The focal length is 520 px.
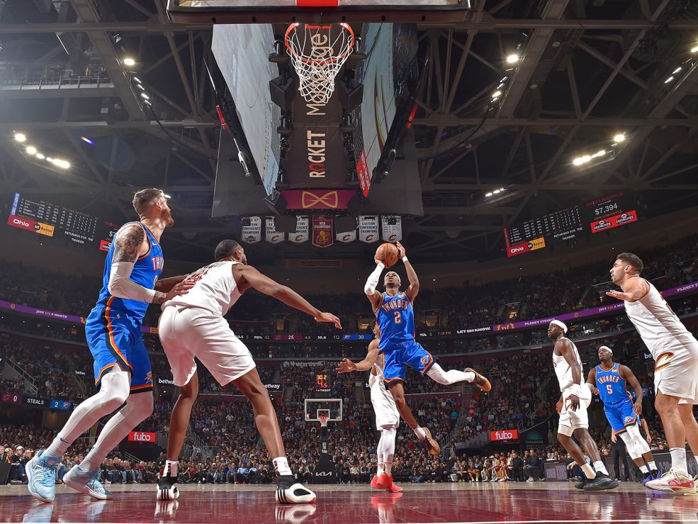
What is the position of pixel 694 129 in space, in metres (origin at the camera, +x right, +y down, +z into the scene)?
(12.95, -4.97, 19.24)

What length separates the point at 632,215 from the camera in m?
21.7

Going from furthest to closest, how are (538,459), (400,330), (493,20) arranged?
(538,459) > (493,20) > (400,330)

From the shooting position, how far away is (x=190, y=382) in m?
4.77

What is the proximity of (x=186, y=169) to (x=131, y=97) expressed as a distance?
8.22 metres

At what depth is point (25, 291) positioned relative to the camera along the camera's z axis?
28713mm

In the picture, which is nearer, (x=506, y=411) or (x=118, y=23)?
(x=118, y=23)

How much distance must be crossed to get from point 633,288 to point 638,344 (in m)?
23.3

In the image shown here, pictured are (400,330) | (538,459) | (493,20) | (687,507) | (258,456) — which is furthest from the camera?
(258,456)

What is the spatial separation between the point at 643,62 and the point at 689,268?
12.5 metres

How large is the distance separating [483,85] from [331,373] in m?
19.8

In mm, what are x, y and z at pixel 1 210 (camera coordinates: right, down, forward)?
(-18604, -2772, 28312)

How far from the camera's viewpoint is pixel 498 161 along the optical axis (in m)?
25.0

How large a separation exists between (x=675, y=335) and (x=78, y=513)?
529cm

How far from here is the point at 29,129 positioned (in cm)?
1902

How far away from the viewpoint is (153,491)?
779 centimetres

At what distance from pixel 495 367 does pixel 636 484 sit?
23173 millimetres

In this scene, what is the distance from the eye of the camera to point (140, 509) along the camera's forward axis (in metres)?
3.64

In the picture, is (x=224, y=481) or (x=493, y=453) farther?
(x=493, y=453)

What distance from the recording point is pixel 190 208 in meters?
25.0

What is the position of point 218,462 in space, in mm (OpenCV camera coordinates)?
(-5530, 8521, 22233)

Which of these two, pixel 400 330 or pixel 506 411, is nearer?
pixel 400 330

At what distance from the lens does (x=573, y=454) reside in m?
7.01
